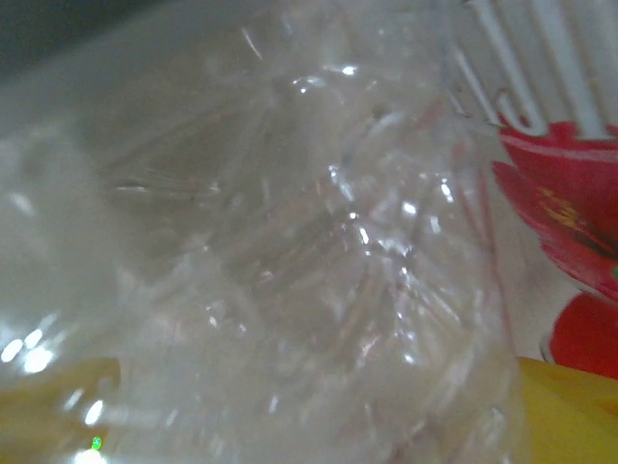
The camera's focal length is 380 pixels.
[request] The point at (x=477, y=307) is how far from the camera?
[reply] 0.125 m
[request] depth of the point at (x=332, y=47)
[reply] 0.078 m
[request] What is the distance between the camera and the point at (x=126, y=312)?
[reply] 0.094 m
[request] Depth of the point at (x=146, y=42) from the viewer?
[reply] 0.070 m
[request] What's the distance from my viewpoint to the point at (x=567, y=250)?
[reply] 0.075 m
